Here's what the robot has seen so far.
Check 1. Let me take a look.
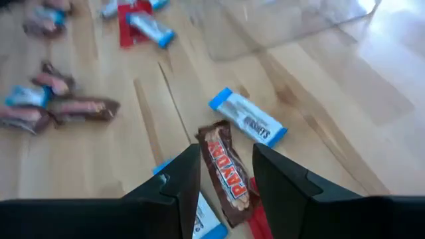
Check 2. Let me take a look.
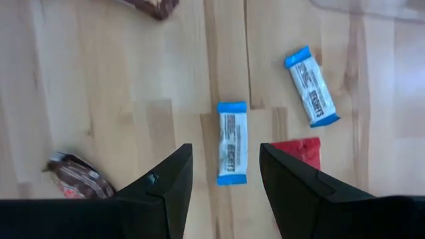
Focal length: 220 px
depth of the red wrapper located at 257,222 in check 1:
19 cm
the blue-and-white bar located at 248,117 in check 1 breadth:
3 cm
